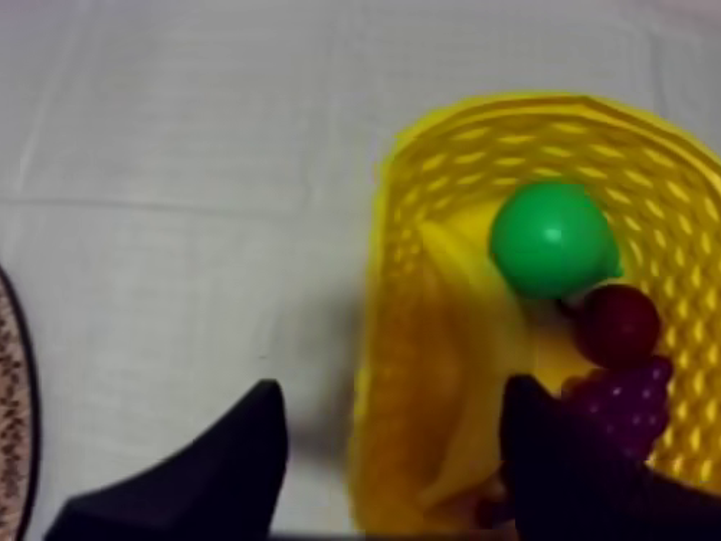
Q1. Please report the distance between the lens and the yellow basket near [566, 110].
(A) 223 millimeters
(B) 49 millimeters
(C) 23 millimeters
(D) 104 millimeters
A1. (A) 223 millimeters

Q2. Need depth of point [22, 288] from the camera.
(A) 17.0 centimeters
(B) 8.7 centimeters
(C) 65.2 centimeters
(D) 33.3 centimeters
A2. (D) 33.3 centimeters

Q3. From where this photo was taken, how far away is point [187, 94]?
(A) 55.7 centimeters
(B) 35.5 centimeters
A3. (B) 35.5 centimeters

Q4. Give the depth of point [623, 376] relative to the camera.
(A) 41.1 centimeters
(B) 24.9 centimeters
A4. (B) 24.9 centimeters

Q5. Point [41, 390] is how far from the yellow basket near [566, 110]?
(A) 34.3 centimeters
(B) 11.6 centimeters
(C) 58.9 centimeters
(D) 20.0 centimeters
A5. (A) 34.3 centimeters

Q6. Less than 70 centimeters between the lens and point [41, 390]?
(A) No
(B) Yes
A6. (B) Yes

